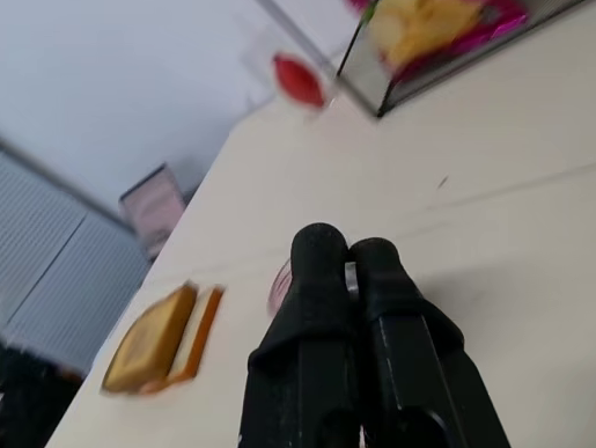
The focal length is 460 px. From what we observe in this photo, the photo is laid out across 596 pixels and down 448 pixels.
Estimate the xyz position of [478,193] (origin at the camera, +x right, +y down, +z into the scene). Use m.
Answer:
(0.117, -0.019, 0.295)

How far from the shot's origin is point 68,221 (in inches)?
57.36

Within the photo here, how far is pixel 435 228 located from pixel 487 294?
0.236 ft

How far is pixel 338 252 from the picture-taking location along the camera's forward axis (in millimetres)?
89

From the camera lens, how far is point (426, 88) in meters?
0.429

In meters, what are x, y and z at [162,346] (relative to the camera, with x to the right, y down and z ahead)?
(-0.135, 0.123, 0.455)

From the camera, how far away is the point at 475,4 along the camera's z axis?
36.8cm

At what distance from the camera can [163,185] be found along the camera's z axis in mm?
1083

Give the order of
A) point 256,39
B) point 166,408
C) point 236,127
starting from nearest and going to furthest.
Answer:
point 166,408
point 256,39
point 236,127

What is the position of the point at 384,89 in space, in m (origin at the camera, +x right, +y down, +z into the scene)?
(0.090, -0.140, 0.476)

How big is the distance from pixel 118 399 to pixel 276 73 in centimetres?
44.1

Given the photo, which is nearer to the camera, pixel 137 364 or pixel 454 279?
pixel 454 279

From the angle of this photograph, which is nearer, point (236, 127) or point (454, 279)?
point (454, 279)

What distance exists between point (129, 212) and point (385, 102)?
3.196 ft

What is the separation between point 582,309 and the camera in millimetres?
201

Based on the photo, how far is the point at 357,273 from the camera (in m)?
0.088

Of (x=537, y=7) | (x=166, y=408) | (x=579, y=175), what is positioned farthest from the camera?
(x=166, y=408)

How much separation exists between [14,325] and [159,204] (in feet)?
2.100

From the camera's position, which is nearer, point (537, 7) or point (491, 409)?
point (491, 409)

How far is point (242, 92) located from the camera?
84.9 centimetres

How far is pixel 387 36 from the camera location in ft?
1.354

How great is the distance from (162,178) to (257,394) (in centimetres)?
106.5

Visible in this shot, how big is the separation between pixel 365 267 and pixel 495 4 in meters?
0.370
